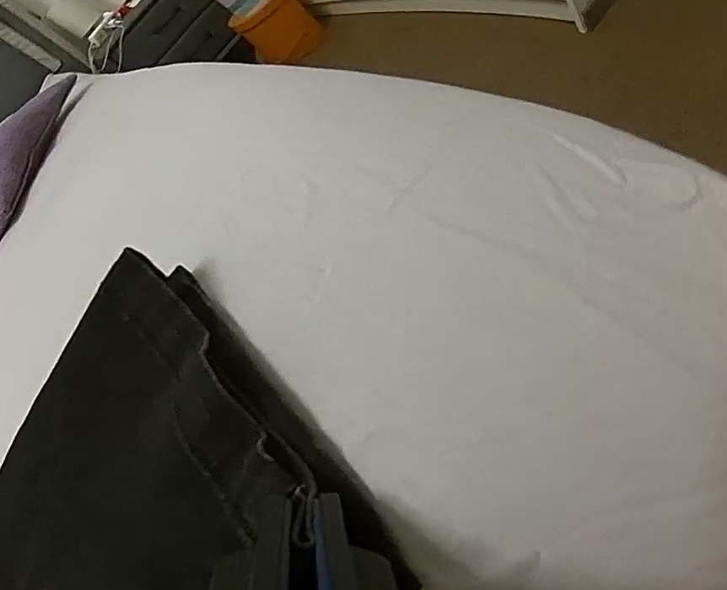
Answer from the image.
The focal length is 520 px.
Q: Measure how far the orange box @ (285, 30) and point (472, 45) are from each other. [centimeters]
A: Approx. 76.6 centimeters.
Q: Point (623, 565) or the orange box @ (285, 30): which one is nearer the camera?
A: Point (623, 565).
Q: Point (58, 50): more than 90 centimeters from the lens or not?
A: Yes.
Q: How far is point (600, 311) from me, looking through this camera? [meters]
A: Approx. 0.146 meters.
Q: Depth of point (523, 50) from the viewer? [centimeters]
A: Approx. 118.5 centimeters.
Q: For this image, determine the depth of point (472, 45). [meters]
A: Approx. 1.301 meters.
